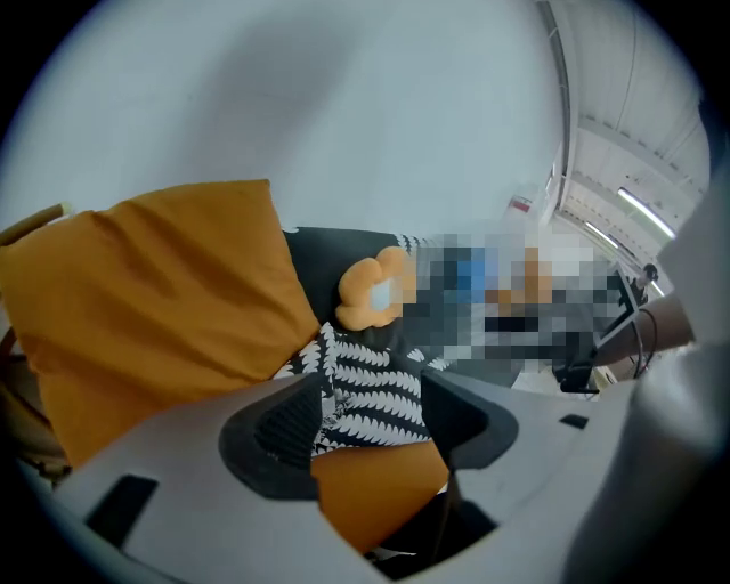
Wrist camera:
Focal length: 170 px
[request] Please report the distance between the lens and pixel (265, 161). I need it in millimeters.
[reply] 284 millimetres
[request] Which is farther away in this picture, pixel (224, 204) or pixel (295, 345)?
[reply] Pixel (295, 345)
[request] What depth would a depth sensor at the camera report for pixel (358, 212), in millimeters?
[reply] 496 millimetres
[request] Between pixel (445, 224) and pixel (339, 140), what's closest to the camera?
[reply] Pixel (339, 140)
[request] Camera-to-pixel (314, 154) range, in millimeters?
[reply] 333 millimetres
[request] Could you tell me how far apart pixel (339, 140) and pixel (224, 204) really are, in millimeters?
[reply] 310 millimetres
[request] Distance from pixel (358, 212) to pixel (265, 161), in millimeters?
[reply] 289 millimetres
